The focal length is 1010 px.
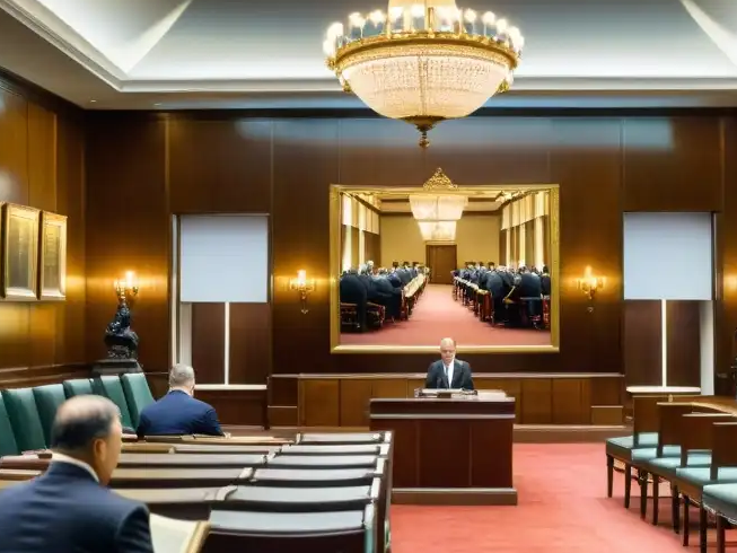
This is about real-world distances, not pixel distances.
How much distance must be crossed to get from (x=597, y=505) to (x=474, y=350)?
4503mm

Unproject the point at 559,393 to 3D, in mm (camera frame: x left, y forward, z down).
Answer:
(-2378, 12405, 1457)

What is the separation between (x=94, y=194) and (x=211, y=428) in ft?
23.0

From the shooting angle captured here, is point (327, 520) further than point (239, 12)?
No

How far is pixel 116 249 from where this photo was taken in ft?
42.6

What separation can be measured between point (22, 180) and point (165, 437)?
567cm

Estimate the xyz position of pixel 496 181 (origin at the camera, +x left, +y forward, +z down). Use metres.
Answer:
(-1.62, 12.74, -1.21)

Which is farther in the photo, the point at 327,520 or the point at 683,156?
the point at 683,156

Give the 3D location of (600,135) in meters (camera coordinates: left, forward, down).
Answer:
(-2.97, 12.73, -1.80)

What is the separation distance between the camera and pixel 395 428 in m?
8.51

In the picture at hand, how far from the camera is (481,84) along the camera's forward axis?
7.42 m

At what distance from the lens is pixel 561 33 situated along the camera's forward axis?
1102 cm

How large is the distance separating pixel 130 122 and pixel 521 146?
4.97m

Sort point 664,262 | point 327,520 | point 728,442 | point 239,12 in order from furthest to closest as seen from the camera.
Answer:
point 664,262, point 239,12, point 728,442, point 327,520

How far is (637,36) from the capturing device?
36.2 ft

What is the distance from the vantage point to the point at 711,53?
445 inches

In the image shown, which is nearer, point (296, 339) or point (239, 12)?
point (239, 12)

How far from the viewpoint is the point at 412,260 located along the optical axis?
12882 mm

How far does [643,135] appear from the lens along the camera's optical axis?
12667 millimetres

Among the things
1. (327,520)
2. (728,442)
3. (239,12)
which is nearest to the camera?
(327,520)

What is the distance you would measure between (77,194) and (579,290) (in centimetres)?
636

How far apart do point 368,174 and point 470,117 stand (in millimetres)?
1485

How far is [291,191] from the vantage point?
42.3 feet
